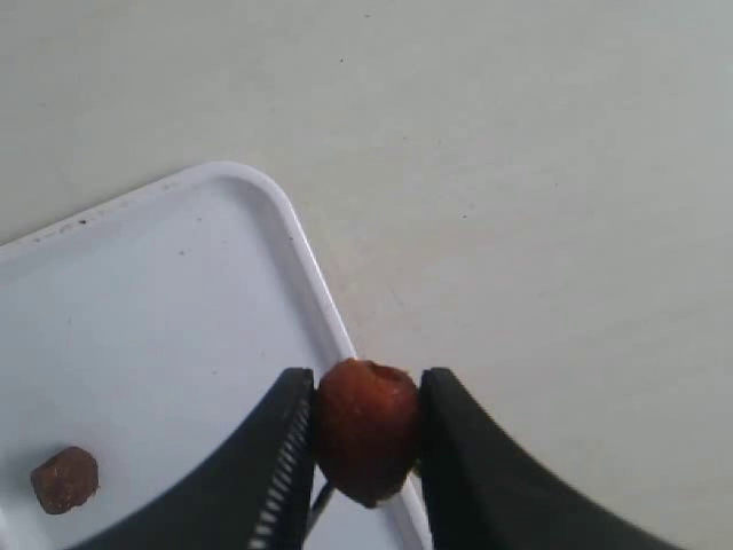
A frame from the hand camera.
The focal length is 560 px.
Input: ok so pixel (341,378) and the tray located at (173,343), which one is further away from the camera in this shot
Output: tray located at (173,343)
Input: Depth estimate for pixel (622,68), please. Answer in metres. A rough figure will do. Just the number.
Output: 0.24
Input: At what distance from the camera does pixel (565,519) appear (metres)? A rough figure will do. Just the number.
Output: 0.07
